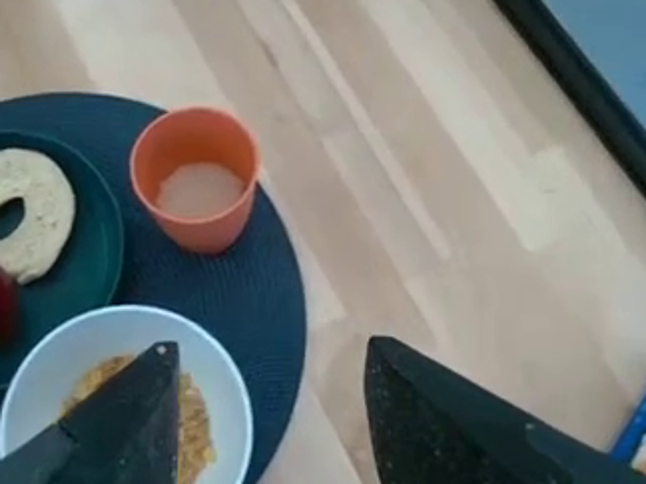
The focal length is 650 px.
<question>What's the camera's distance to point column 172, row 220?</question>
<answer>Roughly 39.2 cm.</answer>
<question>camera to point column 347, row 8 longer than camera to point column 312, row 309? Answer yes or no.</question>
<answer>Yes.</answer>
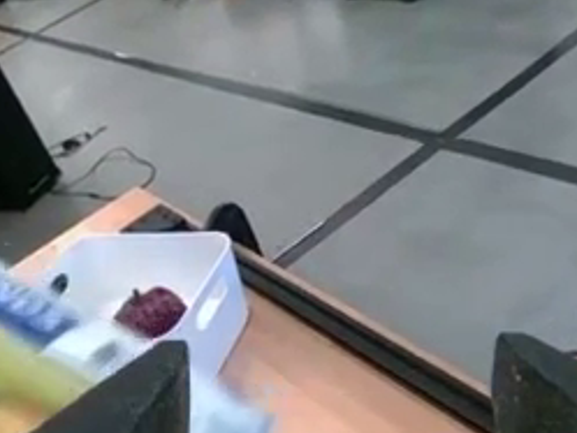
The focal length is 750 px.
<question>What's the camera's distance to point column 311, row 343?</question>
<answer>Roughly 65.7 cm.</answer>
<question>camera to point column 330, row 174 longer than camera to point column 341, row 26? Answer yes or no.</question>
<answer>No.</answer>
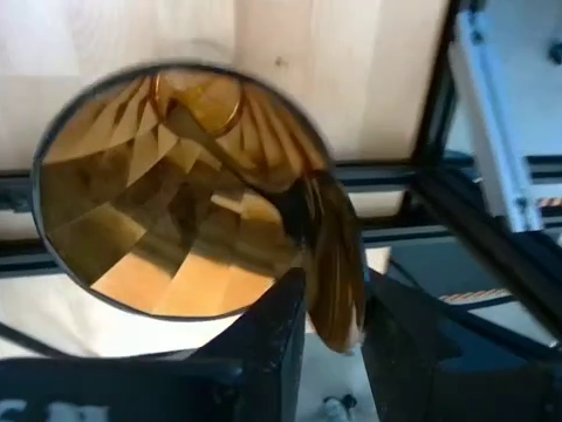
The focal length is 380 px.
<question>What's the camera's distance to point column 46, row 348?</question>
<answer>Roughly 34.4 cm.</answer>
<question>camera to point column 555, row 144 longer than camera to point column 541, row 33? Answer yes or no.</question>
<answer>Yes.</answer>
